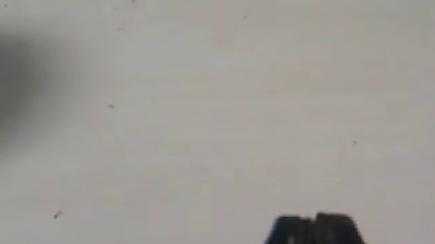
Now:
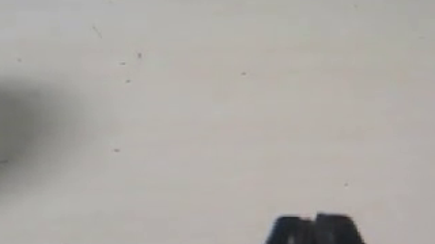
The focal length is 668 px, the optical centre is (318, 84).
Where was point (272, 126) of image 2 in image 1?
[275, 77]
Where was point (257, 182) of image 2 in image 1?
[260, 139]
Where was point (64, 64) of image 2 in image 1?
[52, 10]
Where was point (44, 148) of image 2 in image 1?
[32, 104]
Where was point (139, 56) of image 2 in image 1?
[132, 0]
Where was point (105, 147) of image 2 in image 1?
[97, 102]
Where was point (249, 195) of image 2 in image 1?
[251, 155]
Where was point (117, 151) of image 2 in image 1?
[110, 106]
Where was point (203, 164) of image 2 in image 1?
[202, 120]
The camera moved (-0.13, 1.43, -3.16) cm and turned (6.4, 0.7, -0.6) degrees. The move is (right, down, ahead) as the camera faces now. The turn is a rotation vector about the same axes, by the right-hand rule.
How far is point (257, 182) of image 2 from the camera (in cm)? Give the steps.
In image 1: (260, 139)
Lens distortion: small
With the camera's turn undone = (260, 139) rotated by (-6.4, -0.7, 0.6) degrees = (250, 215)
Parallax in y = 215 - 182 = 33 px
Pixels from centre = 215 - 84 = 131 px
Depth = (focal length * move down - pixels from centre * move ahead) / parallax = (668 * 1.43 - 131 * (-3.16)) / 33 = (955.24 - (-413.96)) / 33 = 1369.2 / 33 = 41.5 cm
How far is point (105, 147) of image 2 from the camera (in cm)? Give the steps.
In image 1: (97, 102)
Lens distortion: small
With the camera's turn undone = (97, 102) rotated by (-6.4, -0.7, 0.6) degrees = (85, 175)
Parallax in y = 175 - 147 = 28 px
Pixels from centre = 175 - 84 = 91 px
Depth = (focal length * move down - pixels from centre * move ahead) / parallax = (668 * 1.43 - 91 * (-3.16)) / 28 = (955.24 - (-287.56)) / 28 = 1242.8 / 28 = 44.4 cm
